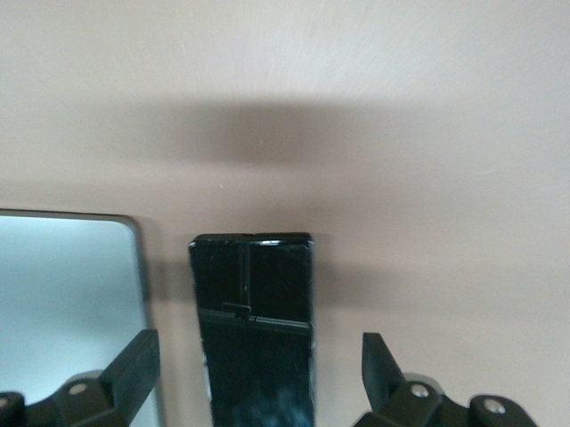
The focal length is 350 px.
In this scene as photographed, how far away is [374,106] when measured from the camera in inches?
6.65

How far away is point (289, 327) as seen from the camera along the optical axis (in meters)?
0.20

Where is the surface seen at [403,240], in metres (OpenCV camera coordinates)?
(0.064, 0.014, 0.191)

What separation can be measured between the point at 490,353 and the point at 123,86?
10.28 inches

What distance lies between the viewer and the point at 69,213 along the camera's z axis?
18.8 centimetres

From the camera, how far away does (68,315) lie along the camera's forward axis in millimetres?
205

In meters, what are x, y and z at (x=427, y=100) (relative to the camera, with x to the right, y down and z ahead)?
(0.069, -0.056, 0.167)

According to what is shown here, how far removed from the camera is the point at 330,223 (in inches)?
7.47

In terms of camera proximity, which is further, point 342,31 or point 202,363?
point 202,363

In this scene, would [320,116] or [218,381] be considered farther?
[218,381]

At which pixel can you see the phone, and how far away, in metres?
[256,329], 0.200 metres

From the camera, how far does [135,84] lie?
6.67 inches

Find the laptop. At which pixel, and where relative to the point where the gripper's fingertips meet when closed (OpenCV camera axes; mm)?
[67,311], offset (-121, -2, 40)

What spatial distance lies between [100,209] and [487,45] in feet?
0.70

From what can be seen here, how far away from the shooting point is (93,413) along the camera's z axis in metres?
0.10

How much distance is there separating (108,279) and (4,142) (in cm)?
9.1

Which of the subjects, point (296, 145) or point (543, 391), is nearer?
point (296, 145)

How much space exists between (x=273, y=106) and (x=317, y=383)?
178 millimetres

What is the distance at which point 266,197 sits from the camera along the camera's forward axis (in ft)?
0.61
